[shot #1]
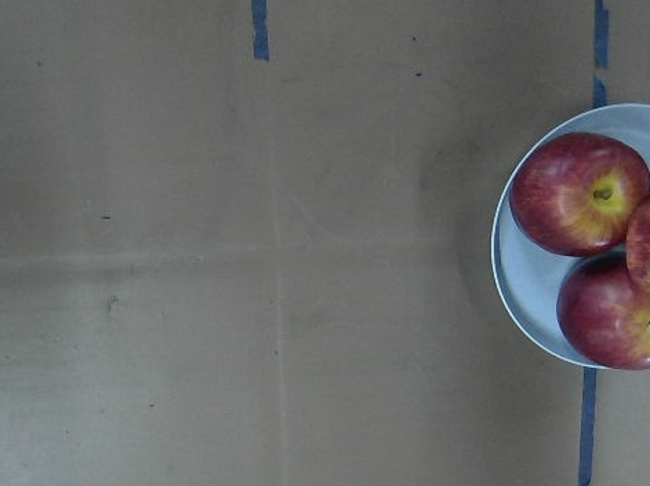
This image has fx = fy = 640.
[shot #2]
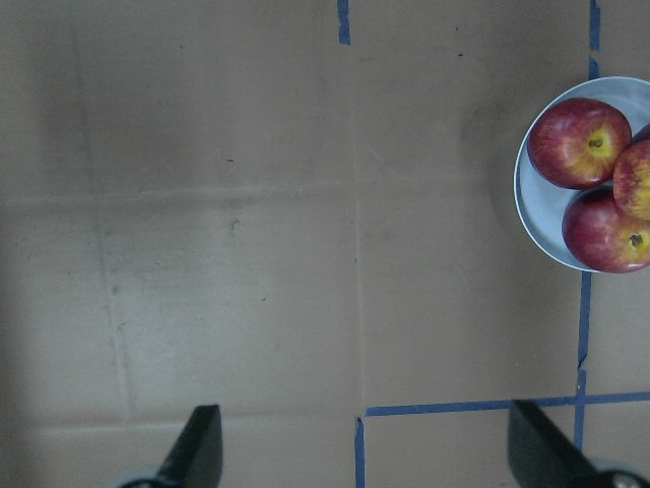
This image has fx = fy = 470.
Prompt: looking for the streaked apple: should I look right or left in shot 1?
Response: right

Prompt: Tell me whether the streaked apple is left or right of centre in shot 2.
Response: right

